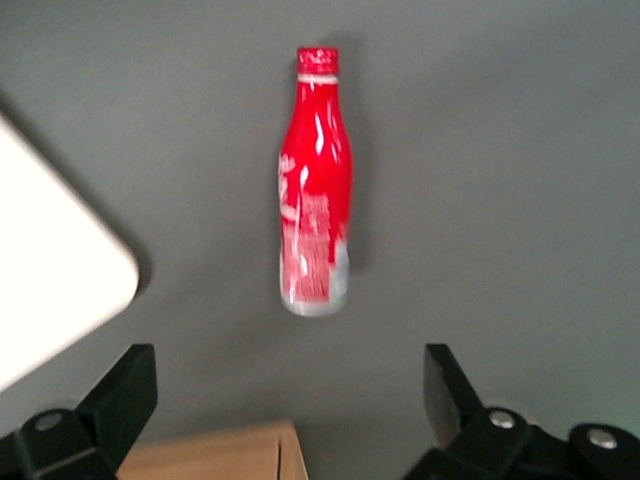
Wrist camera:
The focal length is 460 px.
The way the tray @ (0,266) must go, vertically in the frame, to land at the whole coke bottle is up.
To place the tray @ (0,266) at the whole coke bottle, the robot would have to move it horizontally to the right in the image.
